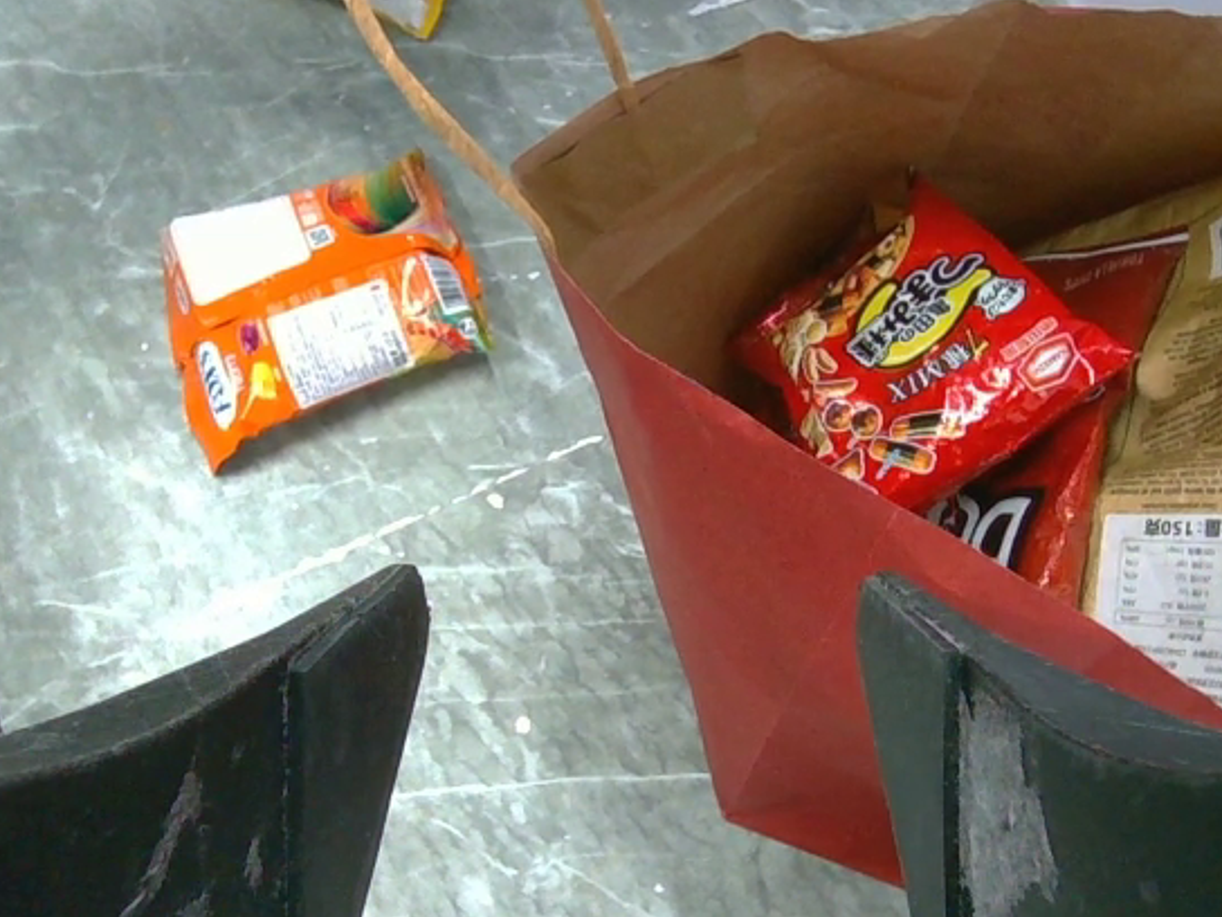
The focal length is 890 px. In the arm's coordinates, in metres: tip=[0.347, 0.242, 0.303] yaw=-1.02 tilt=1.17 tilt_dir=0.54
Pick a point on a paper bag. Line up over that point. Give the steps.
Paper bag: pixel (706, 574)
Spot straight below the gripper: (647, 684)
Offset right in the image: about 0.017 m
Offset up in the image: about 0.021 m
Image right, in the arm's axes = (cos(yaw), sin(yaw)) = (cos(-1.02), sin(-1.02)) = (0.523, -0.852)
Image up, in the arm's axes = (-sin(yaw), cos(yaw)) = (0.852, 0.523)
Move = offset right * image right + offset up * image up = 0.017 * (0.523, -0.852) + 0.021 * (0.852, 0.523) = (0.027, -0.004) m
Goal = tip + move = (0.347, 0.242) + (0.027, -0.004) = (0.374, 0.238) m
Distance to move = sqrt(0.027^2 + (-0.004)^2) = 0.027 m
Lined up before moving (within 0.02 m)? 0.027 >= 0.02, so no
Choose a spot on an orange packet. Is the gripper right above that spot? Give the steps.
Orange packet: pixel (322, 304)
Spot straight below the gripper: (647, 684)
Offset right in the image: about -0.166 m
Offset up in the image: about 0.181 m
Image right, in the arm's axes = (cos(yaw), sin(yaw)) = (cos(-1.02), sin(-1.02)) = (0.523, -0.852)
Image up, in the arm's axes = (-sin(yaw), cos(yaw)) = (0.852, 0.523)
Move = offset right * image right + offset up * image up = -0.166 * (0.523, -0.852) + 0.181 * (0.852, 0.523) = (0.067, 0.236) m
Goal = tip + move = (0.347, 0.242) + (0.067, 0.236) = (0.414, 0.478) m
Distance to move = sqrt(0.067^2 + 0.236^2) = 0.245 m
Lined up (within 0.02 m)? 0.245 >= 0.02, so no
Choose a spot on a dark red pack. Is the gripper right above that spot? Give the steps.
Dark red pack: pixel (1041, 520)
Spot straight below the gripper: (647, 684)
Offset right in the image: about 0.127 m
Offset up in the image: about 0.043 m
Image right, in the arm's axes = (cos(yaw), sin(yaw)) = (cos(-1.02), sin(-1.02)) = (0.523, -0.852)
Image up, in the arm's axes = (-sin(yaw), cos(yaw)) = (0.852, 0.523)
Move = offset right * image right + offset up * image up = 0.127 * (0.523, -0.852) + 0.043 * (0.852, 0.523) = (0.103, -0.086) m
Goal = tip + move = (0.347, 0.242) + (0.103, -0.086) = (0.450, 0.156) m
Distance to move = sqrt(0.103^2 + (-0.086)^2) = 0.134 m
Lined up (within 0.02 m)? 0.134 >= 0.02, so no
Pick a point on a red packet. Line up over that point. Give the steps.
Red packet: pixel (926, 351)
Spot straight below the gripper: (647, 684)
Offset right in the image: about 0.095 m
Offset up in the image: about 0.105 m
Image right, in the arm's axes = (cos(yaw), sin(yaw)) = (cos(-1.02), sin(-1.02)) = (0.523, -0.852)
Image up, in the arm's axes = (-sin(yaw), cos(yaw)) = (0.852, 0.523)
Move = offset right * image right + offset up * image up = 0.095 * (0.523, -0.852) + 0.105 * (0.852, 0.523) = (0.139, -0.026) m
Goal = tip + move = (0.347, 0.242) + (0.139, -0.026) = (0.486, 0.216) m
Distance to move = sqrt(0.139^2 + (-0.026)^2) = 0.141 m
Lined up before moving (within 0.02 m)? 0.141 >= 0.02, so no
